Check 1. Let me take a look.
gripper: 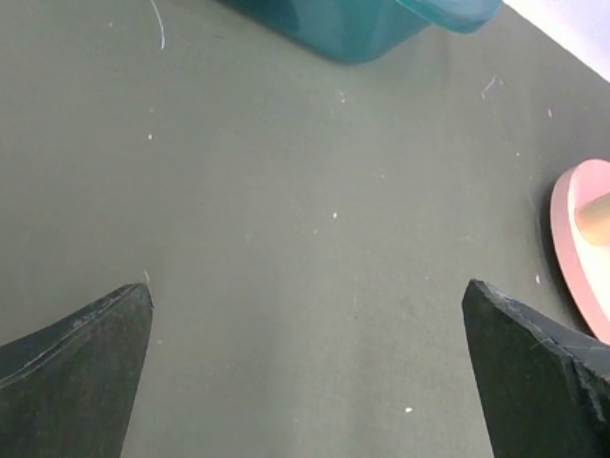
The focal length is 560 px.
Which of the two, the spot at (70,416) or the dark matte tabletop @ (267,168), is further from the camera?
the dark matte tabletop @ (267,168)
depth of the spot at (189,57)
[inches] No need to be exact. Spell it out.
eleven inches
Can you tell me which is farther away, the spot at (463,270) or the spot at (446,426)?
the spot at (463,270)
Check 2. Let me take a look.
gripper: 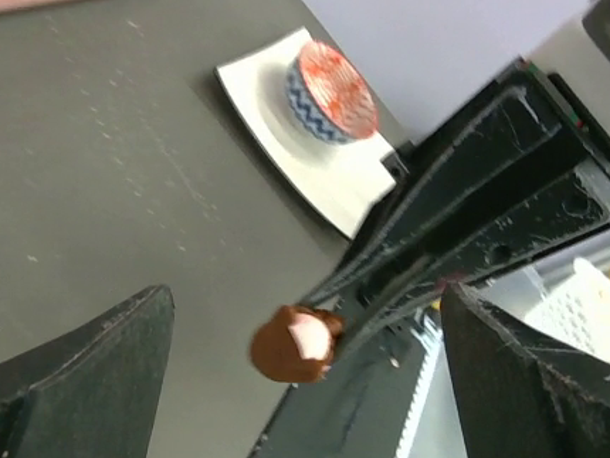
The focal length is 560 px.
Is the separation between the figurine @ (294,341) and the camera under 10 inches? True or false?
true
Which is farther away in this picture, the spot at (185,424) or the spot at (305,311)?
the spot at (185,424)
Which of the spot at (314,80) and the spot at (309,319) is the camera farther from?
the spot at (314,80)
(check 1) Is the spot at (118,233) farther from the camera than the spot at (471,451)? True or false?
false
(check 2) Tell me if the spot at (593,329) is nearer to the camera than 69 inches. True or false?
true
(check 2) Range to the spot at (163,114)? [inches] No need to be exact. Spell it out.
eighteen inches
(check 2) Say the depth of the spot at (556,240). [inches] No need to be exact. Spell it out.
eight inches
